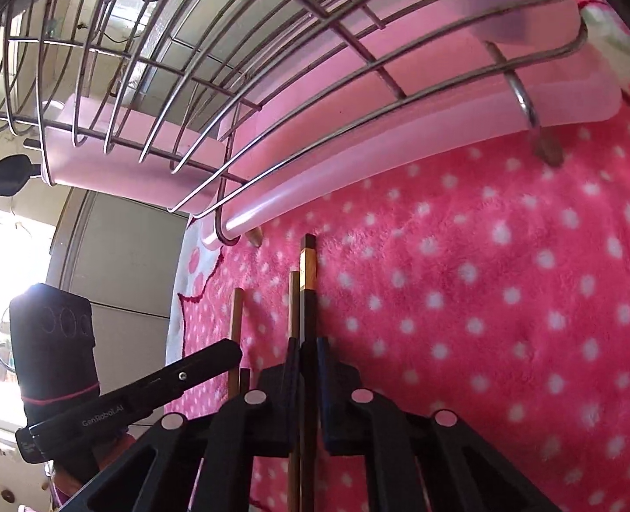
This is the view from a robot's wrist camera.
Query: depth from camera for the light chopstick @ (294, 309)
Answer in a sentence. Answer N/A if you can't see it.
Result: The light chopstick @ (294, 309) lies at roughly 5.4 inches from the camera.
Query: Which has the larger distance to the camera, point (407, 352) or point (433, 99)? Answer in a sentence.
Result: Of point (407, 352) and point (433, 99), the one sitting further away is point (407, 352).
Query: whether point (203, 352) is farther from the viewer than point (353, 335)
Write 1 for yes and 0 for no.
Result: 1
